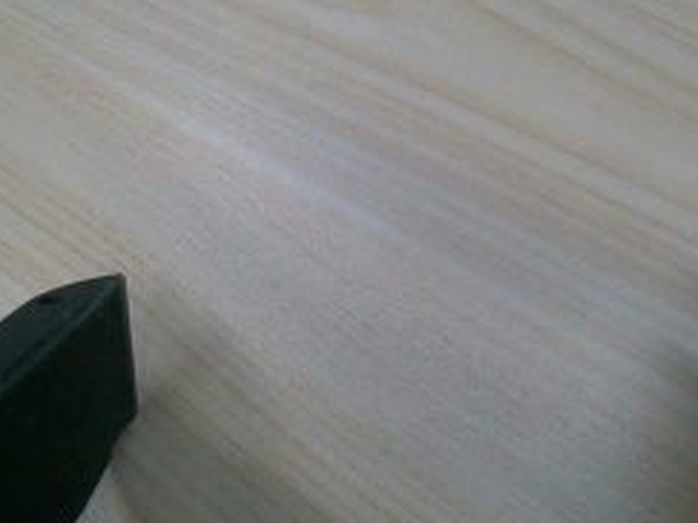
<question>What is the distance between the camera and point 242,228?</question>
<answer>11.4 centimeters or so.</answer>
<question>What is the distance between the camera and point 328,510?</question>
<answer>9.3 centimeters or so.</answer>
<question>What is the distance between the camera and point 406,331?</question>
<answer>10.5 centimeters or so.</answer>
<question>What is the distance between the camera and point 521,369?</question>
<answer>10.1 centimeters or so.</answer>
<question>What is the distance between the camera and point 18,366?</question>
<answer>6.0 centimeters or so.</answer>
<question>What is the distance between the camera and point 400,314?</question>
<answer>10.6 centimeters or so.</answer>
